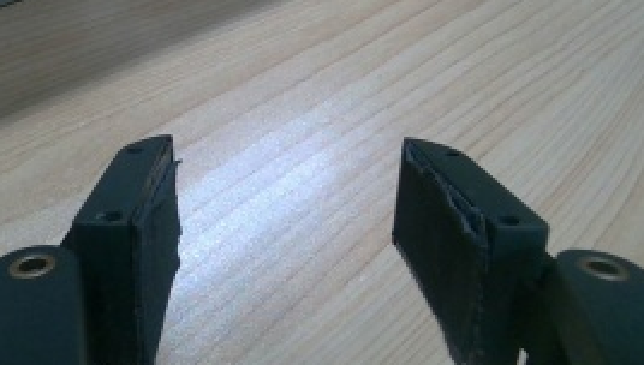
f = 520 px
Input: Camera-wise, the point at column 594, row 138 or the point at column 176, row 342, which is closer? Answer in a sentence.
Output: The closer one is the point at column 176, row 342.
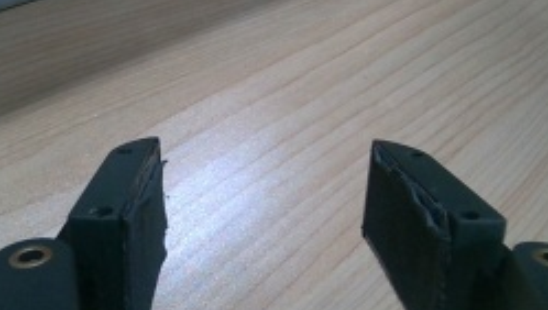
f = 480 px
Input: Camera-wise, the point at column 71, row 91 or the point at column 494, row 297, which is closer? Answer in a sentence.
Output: The closer one is the point at column 494, row 297.
